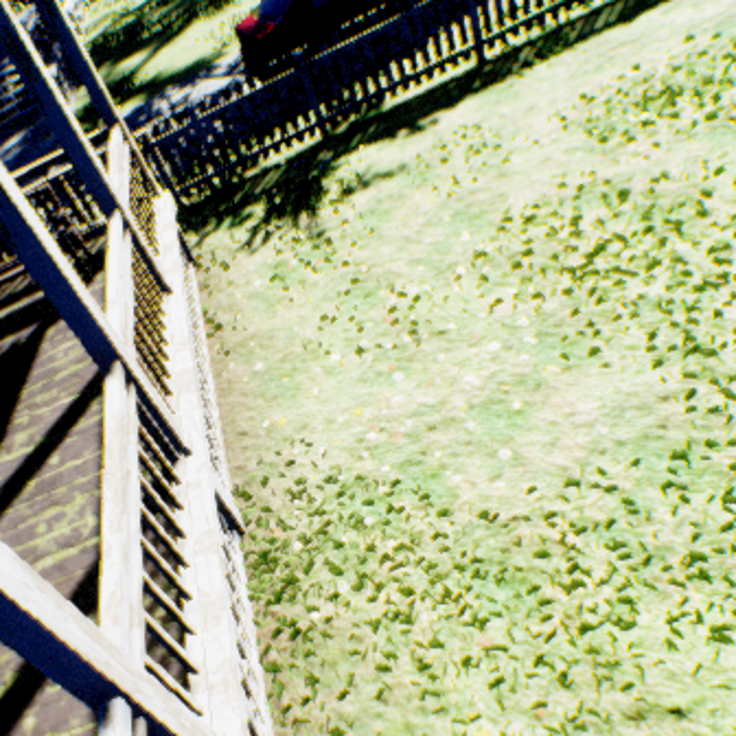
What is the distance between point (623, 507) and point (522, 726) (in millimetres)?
1742

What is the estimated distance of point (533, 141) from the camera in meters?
9.28

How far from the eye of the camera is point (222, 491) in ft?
18.7

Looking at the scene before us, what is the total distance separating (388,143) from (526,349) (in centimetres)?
512

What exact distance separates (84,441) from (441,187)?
552cm

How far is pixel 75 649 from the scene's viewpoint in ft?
7.96

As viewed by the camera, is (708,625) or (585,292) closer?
(708,625)

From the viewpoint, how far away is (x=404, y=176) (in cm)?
979

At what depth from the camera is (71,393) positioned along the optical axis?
657 centimetres

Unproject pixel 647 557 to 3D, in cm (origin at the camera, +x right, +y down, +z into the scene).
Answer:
(178, 127, 479)

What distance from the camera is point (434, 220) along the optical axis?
8.76 meters

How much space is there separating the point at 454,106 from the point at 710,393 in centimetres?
652

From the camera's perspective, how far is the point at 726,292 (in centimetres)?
650

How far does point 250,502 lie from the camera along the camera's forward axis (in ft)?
20.3

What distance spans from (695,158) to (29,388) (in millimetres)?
7193

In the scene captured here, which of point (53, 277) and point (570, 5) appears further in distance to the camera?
point (570, 5)

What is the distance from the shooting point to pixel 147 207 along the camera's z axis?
8.32 m

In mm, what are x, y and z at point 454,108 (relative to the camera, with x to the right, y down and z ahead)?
(1096, -3546, 10780)

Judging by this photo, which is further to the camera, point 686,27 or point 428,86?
point 428,86

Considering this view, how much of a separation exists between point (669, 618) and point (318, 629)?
2294 millimetres

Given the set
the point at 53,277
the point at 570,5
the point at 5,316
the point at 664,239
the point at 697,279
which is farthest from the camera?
the point at 570,5

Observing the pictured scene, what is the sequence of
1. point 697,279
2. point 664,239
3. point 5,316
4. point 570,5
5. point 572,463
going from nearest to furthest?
point 572,463
point 697,279
point 664,239
point 5,316
point 570,5

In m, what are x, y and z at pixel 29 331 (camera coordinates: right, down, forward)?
(-3.97, -0.41, 7.80)
